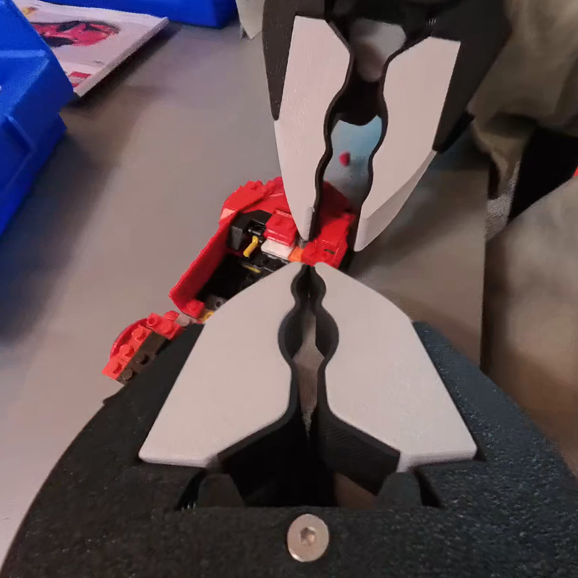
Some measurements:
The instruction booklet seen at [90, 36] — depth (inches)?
13.2 in
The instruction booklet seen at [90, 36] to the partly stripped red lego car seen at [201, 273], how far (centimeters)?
30.1 cm
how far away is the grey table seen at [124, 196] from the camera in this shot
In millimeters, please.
240 mm
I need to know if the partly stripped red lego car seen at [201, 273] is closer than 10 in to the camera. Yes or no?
Yes
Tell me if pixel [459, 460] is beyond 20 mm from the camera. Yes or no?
Yes
